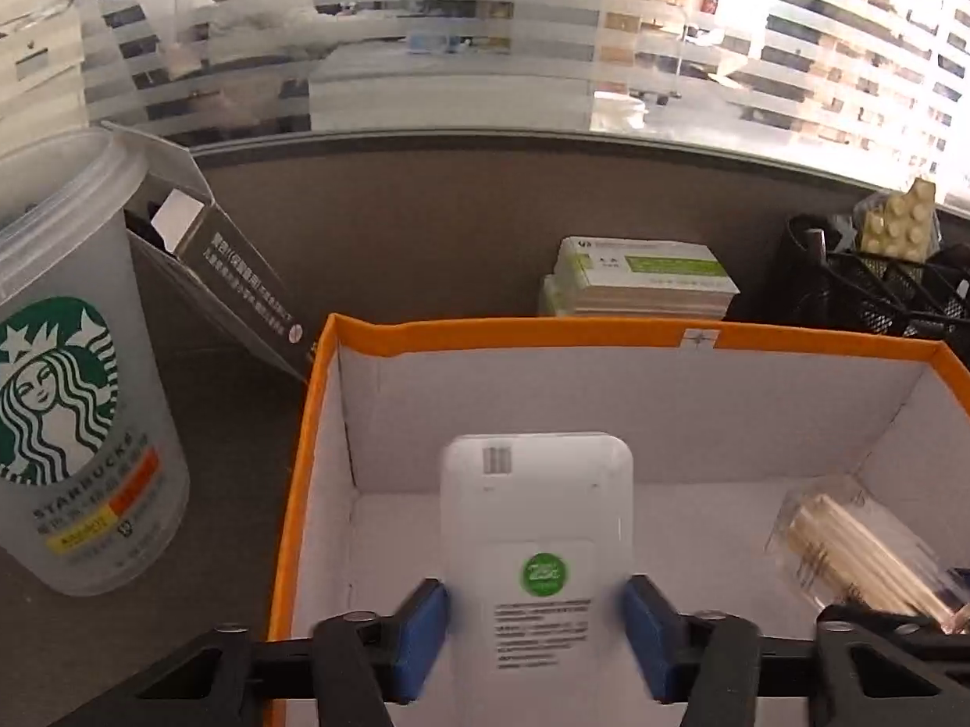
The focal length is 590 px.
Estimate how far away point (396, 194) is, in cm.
28.8
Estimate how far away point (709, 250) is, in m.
0.344
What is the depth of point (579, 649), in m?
0.135
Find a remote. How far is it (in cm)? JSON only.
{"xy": [536, 504], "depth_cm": 13.7}
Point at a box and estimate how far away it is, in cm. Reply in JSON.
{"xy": [539, 337], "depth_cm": 21.3}
